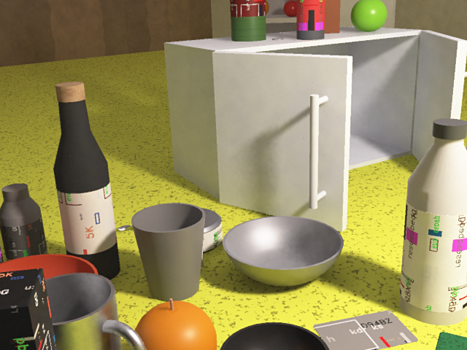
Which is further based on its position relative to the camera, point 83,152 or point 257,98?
point 257,98

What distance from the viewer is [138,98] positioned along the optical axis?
1737 millimetres

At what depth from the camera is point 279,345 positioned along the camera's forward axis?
0.485 metres

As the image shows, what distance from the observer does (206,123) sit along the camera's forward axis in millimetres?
854

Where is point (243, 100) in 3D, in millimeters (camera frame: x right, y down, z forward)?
(14, -106, 764)

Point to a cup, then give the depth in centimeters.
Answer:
[171,249], 55.6 centimeters

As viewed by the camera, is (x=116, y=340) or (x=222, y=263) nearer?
(x=116, y=340)

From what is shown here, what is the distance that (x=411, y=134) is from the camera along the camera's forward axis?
41.05 inches

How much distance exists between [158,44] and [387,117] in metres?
2.260

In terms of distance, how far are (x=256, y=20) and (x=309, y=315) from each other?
527mm

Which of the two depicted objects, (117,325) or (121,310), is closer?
(117,325)

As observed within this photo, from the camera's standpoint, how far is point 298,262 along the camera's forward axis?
65.3cm

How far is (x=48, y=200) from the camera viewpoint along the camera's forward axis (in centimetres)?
89.2

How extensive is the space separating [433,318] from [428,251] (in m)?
0.072

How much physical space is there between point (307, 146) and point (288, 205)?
9.8 centimetres

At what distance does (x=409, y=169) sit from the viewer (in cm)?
97.2

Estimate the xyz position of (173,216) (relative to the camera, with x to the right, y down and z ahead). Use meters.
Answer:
(-0.070, 0.049, 0.622)

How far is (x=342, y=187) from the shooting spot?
710mm
